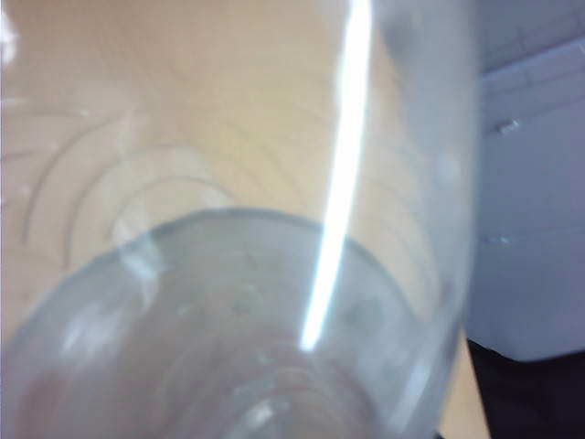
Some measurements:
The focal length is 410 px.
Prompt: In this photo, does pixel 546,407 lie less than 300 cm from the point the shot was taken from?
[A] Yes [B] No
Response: [A] Yes

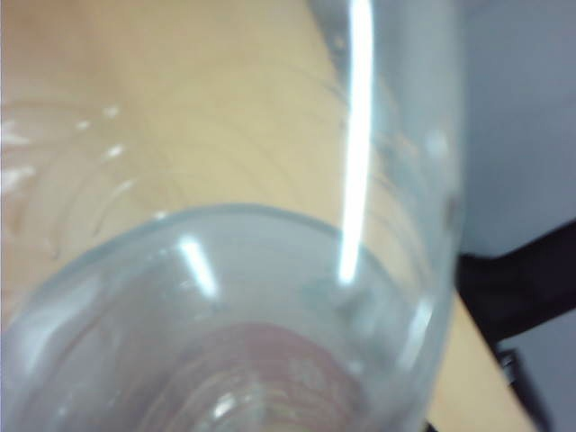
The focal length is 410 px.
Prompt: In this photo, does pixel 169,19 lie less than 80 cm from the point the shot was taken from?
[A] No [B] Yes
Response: [B] Yes

